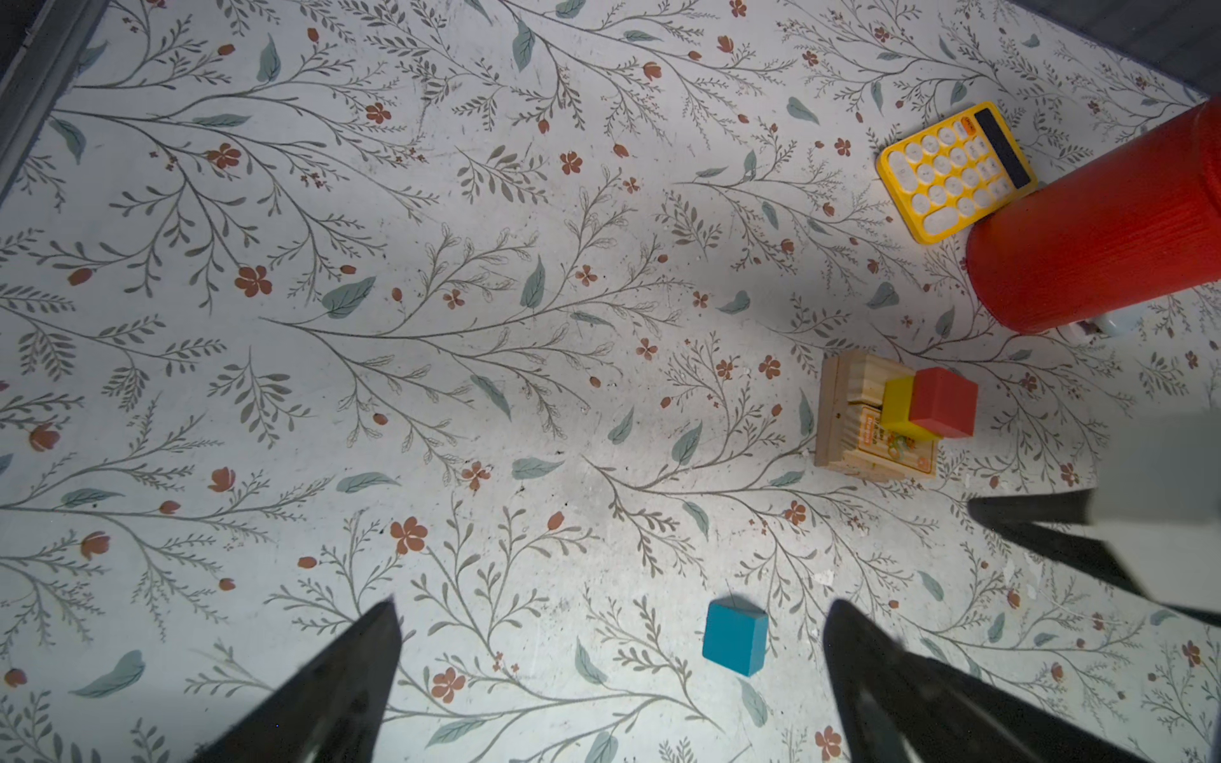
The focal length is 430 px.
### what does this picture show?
it shows a top-down view of a floral-patterned surface with some colored blocks, a small wooden structure, a yellow calculator and a large red object, with dark gripper fingers at the bottom edge.

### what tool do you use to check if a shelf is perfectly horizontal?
a spirit level

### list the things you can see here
a yellow calculator, a red rounded object, a wooden block structure, yellow, red and blue blocks, dark gripper fingers and a blurry white and black object on a floral surface.

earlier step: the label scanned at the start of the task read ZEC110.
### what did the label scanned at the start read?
the label read ZEC110.

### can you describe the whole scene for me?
a camera looks down on a pale surface covered in a printed pattern of leafy vines and small reddish flowers. on the right there's a yellow calculator, a big red rounded object and a small wooden structure with colored blocks by it, while a blue block sits on its own lower down. blurry dark gripper fingers show at the bottom edge, and there's a blurry white and black object at the right edge.

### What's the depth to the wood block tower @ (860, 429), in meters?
0.268 metres

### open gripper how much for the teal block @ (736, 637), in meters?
0.037 metres

